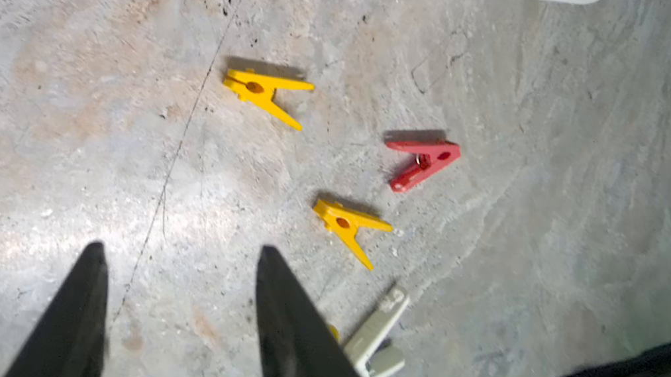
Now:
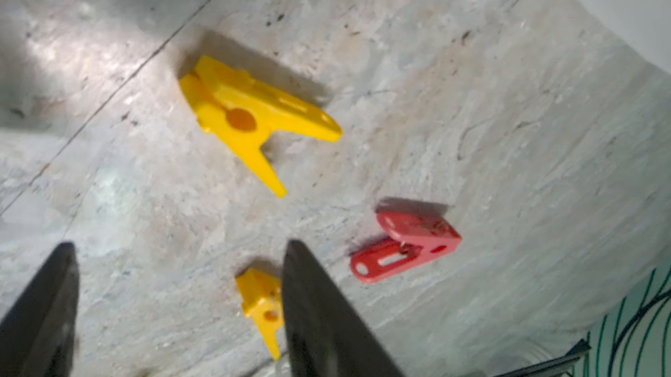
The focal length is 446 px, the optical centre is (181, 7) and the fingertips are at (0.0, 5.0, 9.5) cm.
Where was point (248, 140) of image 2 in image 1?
[267, 99]
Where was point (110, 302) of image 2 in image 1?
[241, 233]
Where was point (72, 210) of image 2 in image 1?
[199, 167]
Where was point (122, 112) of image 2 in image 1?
[204, 106]
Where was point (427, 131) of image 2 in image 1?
[382, 79]
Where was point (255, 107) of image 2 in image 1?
[258, 79]
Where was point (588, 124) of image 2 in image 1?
[516, 44]
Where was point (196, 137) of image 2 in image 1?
[244, 112]
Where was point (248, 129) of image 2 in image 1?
[260, 90]
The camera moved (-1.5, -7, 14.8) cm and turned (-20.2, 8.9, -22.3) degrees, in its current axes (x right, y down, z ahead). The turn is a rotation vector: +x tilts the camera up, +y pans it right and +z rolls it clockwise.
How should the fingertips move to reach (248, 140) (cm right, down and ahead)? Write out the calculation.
Match in image 1: (267, 99)
Lens distortion: small
With the camera's turn undone = (267, 99) rotated by (20.2, -8.9, 22.3) degrees = (187, -45)
Shift in y = -45 − 140 = -185 px
Pixels from centre = -45 − 7 = -52 px
Depth = (focal length × move down − pixels from centre × move ahead) ÷ shift = (446 × (-7) − (-52) × 14.8) ÷ (-185) = (-3122 − (-769.6)) ÷ (-185) = -2352.4 ÷ (-185) = 12.7 cm
Right of the camera ≈ 1.9 cm
Down from the camera ≈ 3.6 cm
Offset = (right, down, depth) − fingertips = (1.9, 3.6, 12.7) − (0.0, 5.0, 9.5) = (1.9, -1.4, 3.2) cm
Is that point where the fingertips would close? no
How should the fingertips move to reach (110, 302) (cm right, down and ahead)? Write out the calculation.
Match in image 1: (241, 233)
Lens distortion: small
With the camera's turn undone = (241, 233) rotated by (20.2, -8.9, 22.3) degrees = (117, 55)
Shift in y = 55 − 302 = -247 px
Pixels from centre = 55 − 7 = 48 px
Depth = (focal length × move down − pixels from centre × move ahead) ÷ shift = (446 × (-7) − 48 × 14.8) ÷ (-247) = (-3122 − 710.4) ÷ (-247) = -3832.4 ÷ (-247) = 15.5 cm
Right of the camera ≈ -2.5 cm
Down from the camera ≈ 9.6 cm
Offset = (right, down, depth) − fingertips = (-2.5, 9.6, 15.5) − (0.0, 5.0, 9.5) = (-2.5, 4.6, 6.0) cm
Is that point where the fingertips would close? no
